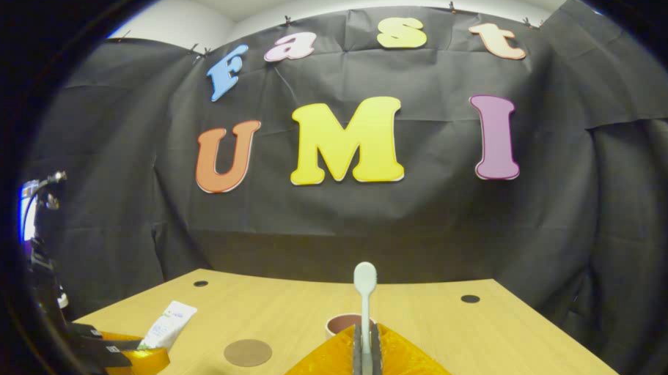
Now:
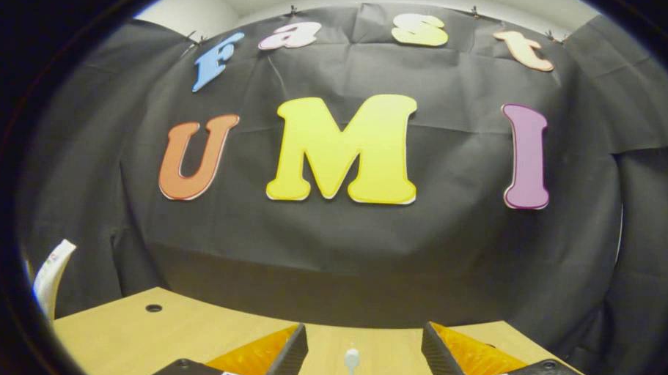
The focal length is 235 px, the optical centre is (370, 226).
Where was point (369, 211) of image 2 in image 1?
[370, 188]
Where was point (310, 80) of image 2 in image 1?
[315, 89]
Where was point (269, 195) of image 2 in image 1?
[293, 181]
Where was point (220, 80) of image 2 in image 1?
[236, 91]
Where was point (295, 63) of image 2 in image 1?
[299, 73]
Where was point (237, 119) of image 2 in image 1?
[259, 123]
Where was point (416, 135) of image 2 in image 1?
[402, 127]
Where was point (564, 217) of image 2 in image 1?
[539, 187]
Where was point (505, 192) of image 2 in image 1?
[476, 166]
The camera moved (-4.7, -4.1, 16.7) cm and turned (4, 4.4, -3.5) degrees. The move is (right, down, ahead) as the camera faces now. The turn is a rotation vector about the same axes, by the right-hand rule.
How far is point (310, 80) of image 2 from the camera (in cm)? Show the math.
Match in image 1: (315, 89)
Lens distortion: too large to triangulate
Estimated depth ~ 54.5 cm
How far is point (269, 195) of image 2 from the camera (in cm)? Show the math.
Match in image 1: (293, 181)
Lens distortion: too large to triangulate
Estimated depth ~ 54.0 cm
